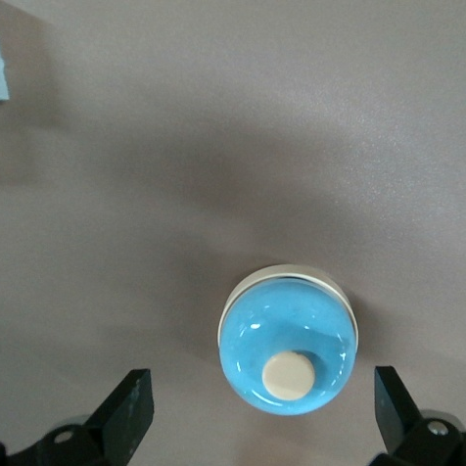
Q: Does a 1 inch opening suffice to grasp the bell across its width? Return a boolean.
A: false
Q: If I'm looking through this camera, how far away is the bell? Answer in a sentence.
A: That's 5.5 inches.
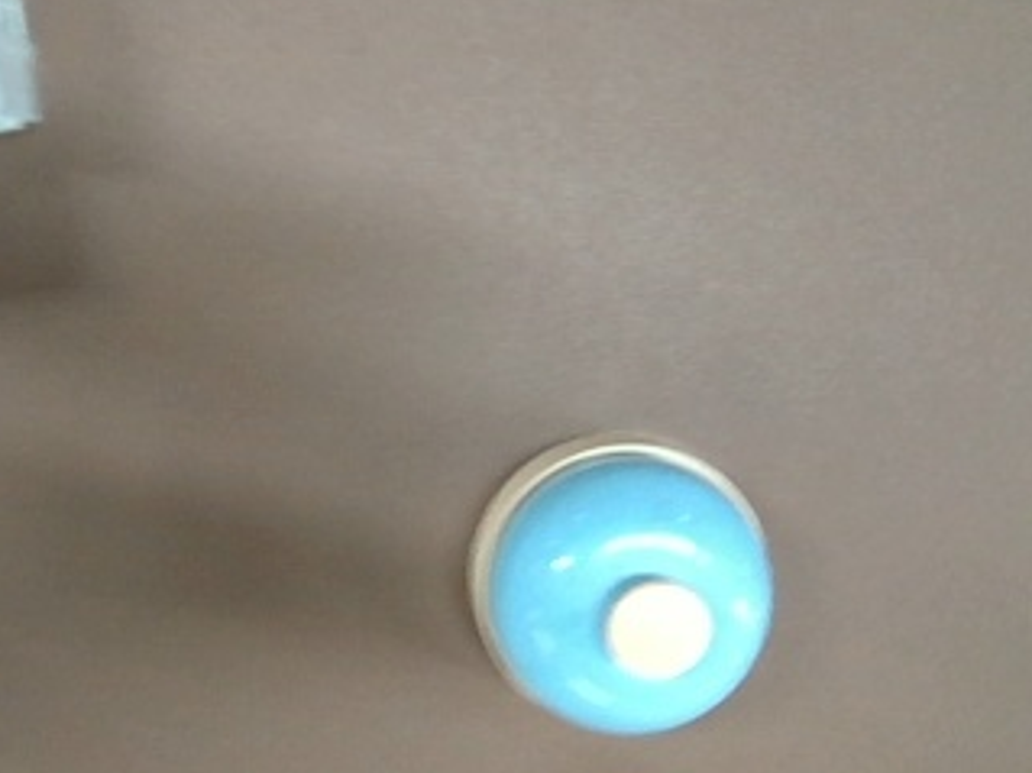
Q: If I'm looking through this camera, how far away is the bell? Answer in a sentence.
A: That's 9.6 inches.
